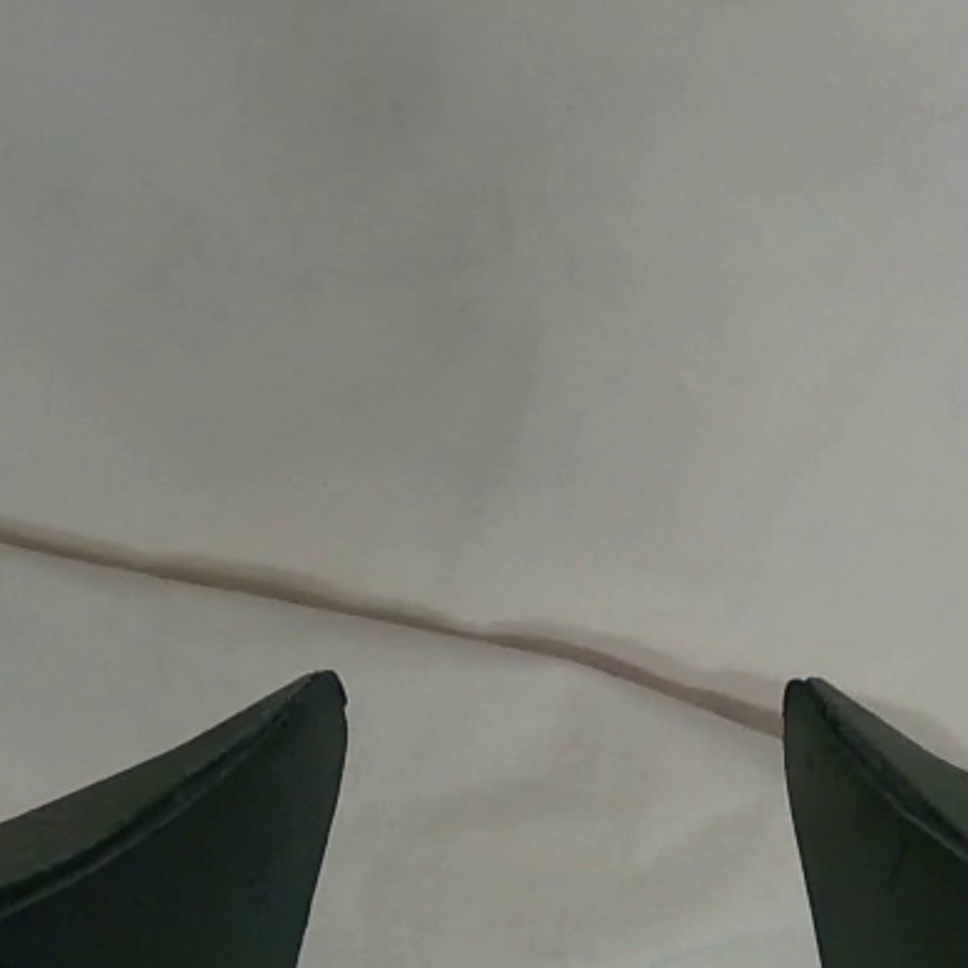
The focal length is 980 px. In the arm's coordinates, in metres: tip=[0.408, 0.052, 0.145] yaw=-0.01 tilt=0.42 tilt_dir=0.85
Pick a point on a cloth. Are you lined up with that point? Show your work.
Cloth: pixel (708, 336)
Where the gripper would land: (450, 395)
Error right in the picture ~ 0.070 m
Error up in the picture ~ 0.010 m
Picture right, in the arm's axes = (cos(yaw), sin(yaw)) = (cos(-0.01), sin(-0.01)) = (1.000, -0.010)
Picture up, in the arm's axes = (-sin(yaw), cos(yaw)) = (0.010, 1.000)
Move = error right * picture right + error up * picture up = 0.070 * (1.000, -0.010) + 0.010 * (0.010, 1.000) = (0.070, 0.009) m
Target = tip + move = (0.408, 0.052) + (0.070, 0.009) = (0.478, 0.061) m
Length of the move = sqrt(0.070**2 + 0.009**2) = 0.071 m
Lined up (within 0.02 m)? 0.071 >= 0.02, so no
